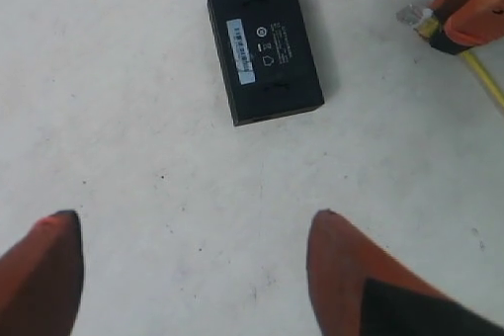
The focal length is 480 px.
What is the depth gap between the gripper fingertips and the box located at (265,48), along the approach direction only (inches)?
Estimated 7.2 inches.
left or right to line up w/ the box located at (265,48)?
Right, no doubt.
